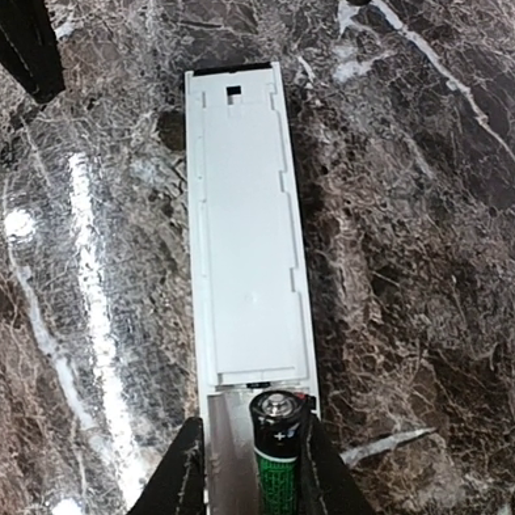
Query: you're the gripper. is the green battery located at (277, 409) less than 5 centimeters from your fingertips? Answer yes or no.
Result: yes
